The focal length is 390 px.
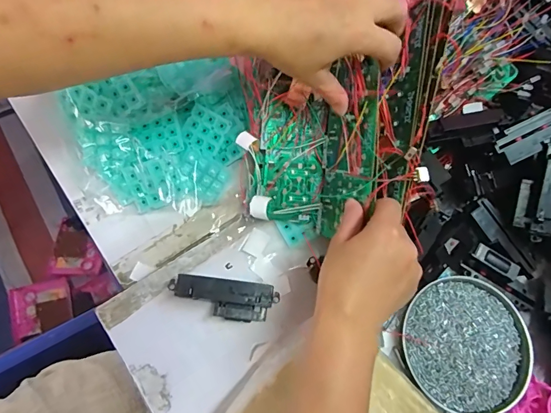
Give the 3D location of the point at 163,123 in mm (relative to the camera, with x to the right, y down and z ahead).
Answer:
(-125, -93, 442)

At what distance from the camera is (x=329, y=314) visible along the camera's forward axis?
0.310 m

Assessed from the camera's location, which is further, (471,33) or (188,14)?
(471,33)

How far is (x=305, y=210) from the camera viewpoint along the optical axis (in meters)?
0.428

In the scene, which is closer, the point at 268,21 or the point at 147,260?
the point at 268,21

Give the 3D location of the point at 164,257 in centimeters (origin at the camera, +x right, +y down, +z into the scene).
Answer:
(-11.8, 5.5, 42.2)

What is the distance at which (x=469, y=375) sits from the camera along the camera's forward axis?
397 mm

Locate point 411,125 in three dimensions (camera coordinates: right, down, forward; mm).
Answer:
(130, -77, 371)

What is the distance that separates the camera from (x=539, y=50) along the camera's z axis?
41.8 cm

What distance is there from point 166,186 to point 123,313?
0.138 m

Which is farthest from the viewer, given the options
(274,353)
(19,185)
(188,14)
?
(19,185)

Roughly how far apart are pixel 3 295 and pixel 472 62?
3.755ft

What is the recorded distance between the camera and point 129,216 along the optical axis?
17.00 inches

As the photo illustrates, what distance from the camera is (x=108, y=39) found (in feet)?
0.834

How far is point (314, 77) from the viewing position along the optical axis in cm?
33.7

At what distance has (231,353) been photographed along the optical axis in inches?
15.83

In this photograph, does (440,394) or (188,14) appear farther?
(440,394)

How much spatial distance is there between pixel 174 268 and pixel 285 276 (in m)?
0.120

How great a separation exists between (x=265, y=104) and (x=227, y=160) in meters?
0.081

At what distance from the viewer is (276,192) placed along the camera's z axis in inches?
16.50

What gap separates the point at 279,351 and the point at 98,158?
0.899 ft

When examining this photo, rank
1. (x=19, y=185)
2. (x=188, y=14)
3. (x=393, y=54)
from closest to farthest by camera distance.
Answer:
(x=188, y=14)
(x=393, y=54)
(x=19, y=185)

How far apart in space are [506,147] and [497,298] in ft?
0.543
